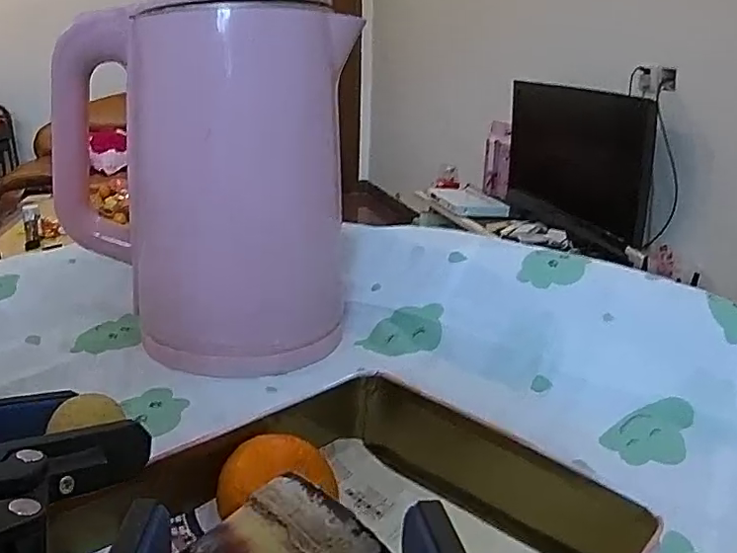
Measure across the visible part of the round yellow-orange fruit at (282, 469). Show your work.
True size ≈ 4.1 cm
Edges: (218, 481), (327, 461)
Apparent size = √((327 - 218)² + (481 - 461)²) = 111 px
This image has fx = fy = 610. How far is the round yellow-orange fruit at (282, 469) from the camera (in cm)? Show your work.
Distance = focal length · true size / apparent size = 610 · 4.1 / 111 = 22.5 cm
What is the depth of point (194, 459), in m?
0.22
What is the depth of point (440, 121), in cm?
298.5
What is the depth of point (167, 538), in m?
0.12
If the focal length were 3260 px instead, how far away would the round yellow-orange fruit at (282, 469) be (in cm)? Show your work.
Distance = focal length · true size / apparent size = 3260 · 4.1 / 111 = 120.4 cm
